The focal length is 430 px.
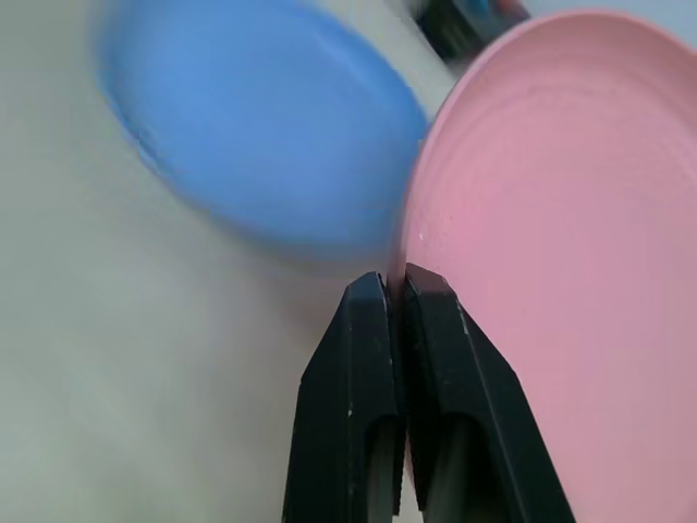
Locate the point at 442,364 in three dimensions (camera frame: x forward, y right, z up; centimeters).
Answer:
(6.4, 1.5, -1.5)

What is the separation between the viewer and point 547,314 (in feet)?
0.438

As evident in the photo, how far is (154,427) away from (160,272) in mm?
63

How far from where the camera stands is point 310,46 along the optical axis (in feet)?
0.970

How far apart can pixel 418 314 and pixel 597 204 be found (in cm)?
11.5

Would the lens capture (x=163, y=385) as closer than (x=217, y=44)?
Yes

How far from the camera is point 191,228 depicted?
0.642 ft

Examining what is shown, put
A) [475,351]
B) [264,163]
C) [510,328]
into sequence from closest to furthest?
1. [475,351]
2. [510,328]
3. [264,163]

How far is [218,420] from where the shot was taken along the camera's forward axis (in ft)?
0.543

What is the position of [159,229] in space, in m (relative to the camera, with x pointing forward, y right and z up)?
(0.189, -0.082, 0.014)

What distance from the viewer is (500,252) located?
5.14 inches

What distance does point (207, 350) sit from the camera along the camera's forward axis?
17.7 cm

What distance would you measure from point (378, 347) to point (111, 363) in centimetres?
13.0

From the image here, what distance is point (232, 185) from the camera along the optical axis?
0.216 meters

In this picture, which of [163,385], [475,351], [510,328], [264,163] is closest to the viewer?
[475,351]

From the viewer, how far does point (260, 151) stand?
0.790 feet

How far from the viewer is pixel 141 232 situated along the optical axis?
0.185m

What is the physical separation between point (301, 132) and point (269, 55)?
0.210ft

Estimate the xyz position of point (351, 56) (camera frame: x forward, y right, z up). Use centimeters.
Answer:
(30.6, 0.5, 14.7)

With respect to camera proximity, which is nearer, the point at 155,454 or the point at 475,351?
the point at 475,351

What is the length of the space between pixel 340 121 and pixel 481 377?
0.256m

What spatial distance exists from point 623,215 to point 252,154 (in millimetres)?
178
